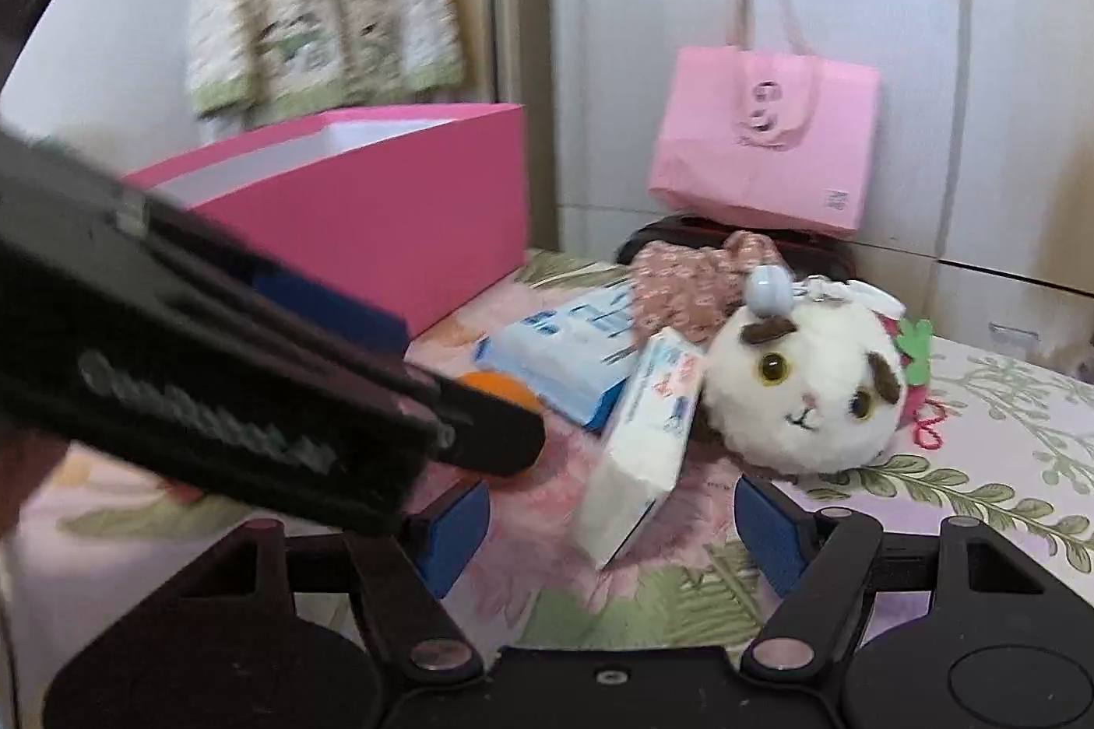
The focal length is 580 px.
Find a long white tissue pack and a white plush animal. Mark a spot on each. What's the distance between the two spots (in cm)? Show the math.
Long white tissue pack: pixel (633, 477), depth ≈ 15.8 cm
White plush animal: pixel (802, 393), depth ≈ 17.9 cm
Difference across the image ≈ 5.9 cm
Depth difference = 17.9 - 15.8 = 2.1 cm
Distance = √(difference across the image² + depth difference²) = √(5.9² + 2.1²) = 6.3 cm
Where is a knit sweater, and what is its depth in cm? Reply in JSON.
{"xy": [321, 3], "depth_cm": 80.4}
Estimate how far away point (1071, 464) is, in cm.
20.8
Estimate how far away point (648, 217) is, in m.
1.043
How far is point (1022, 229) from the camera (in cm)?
77.5
